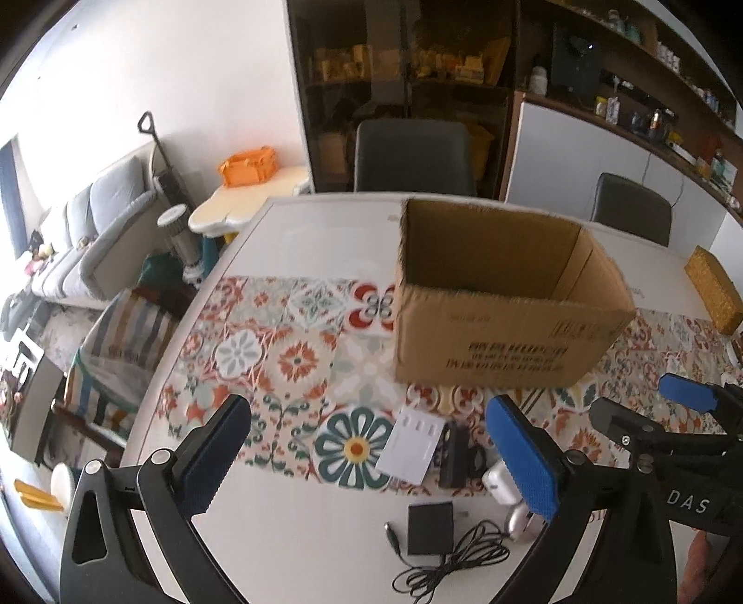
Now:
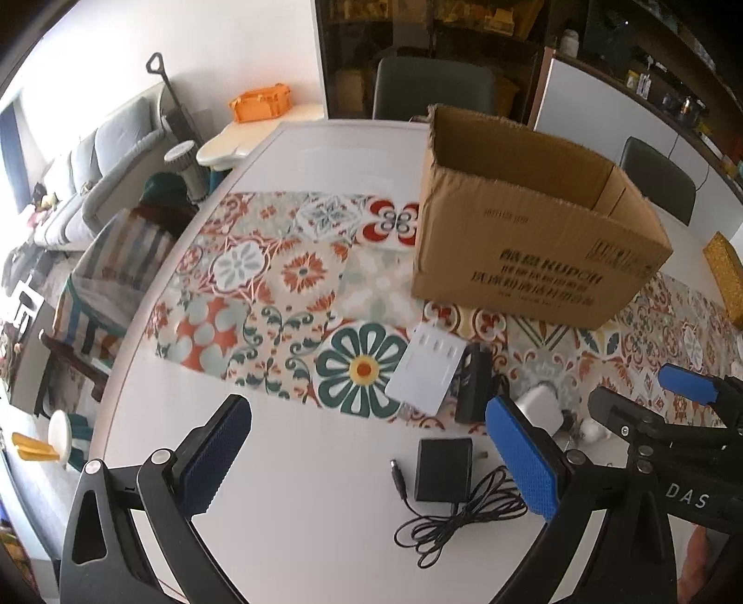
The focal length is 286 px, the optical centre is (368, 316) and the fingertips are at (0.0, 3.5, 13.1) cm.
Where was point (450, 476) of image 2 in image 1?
[436, 533]
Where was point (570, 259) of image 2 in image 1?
[535, 340]
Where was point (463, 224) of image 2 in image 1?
[432, 328]
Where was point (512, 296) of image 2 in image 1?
[486, 374]
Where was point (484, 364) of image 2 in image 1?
[461, 439]
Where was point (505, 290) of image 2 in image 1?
[477, 371]
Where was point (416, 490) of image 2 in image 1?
[408, 547]
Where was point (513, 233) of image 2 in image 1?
[478, 330]
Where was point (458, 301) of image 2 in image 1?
[437, 382]
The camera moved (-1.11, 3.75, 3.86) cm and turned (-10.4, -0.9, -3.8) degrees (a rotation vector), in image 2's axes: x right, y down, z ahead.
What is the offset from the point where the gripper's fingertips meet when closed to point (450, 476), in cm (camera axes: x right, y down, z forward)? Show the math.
Match in image 1: (436, 533)
Lens distortion: significant, but it mostly cancels in the depth
Corrected for the turn = (436, 533) rotated by (10.4, 0.9, 3.8) degrees = (422, 465)
Shift in x = 422 − 450 = -28 px
Pixels from centre = 422 − 368 = 54 px
Depth = (focal length × move right − pixels from centre × move ahead) ÷ shift = (286 × (-1.11) − 54 × 3.86) ÷ (-28) = (-317.46 − 208.44) ÷ (-28) = -525.9 ÷ (-28) = 18.8 cm
Right of the camera ≈ 6.3 cm
Down from the camera ≈ 12.3 cm
From the fingertips = (right, down, depth) − fingertips = (6.3, 12.3, 18.8) − (0.0, 3.5, 13.1) = (6.3, 8.8, 5.7) cm
Would the fingertips close on that exact spot? no
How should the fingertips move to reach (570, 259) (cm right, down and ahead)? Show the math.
Match in image 1: (535, 340)
Lens distortion: too large to triangulate
Depth ≈ 18.4 cm
Right of the camera ≈ 16.2 cm
Down from the camera ≈ -4.6 cm
From the fingertips = (right, down, depth) − fingertips = (16.2, -4.6, 18.4) − (0.0, 3.5, 13.1) = (16.2, -8.1, 5.3) cm
Would the fingertips close on that exact spot? no
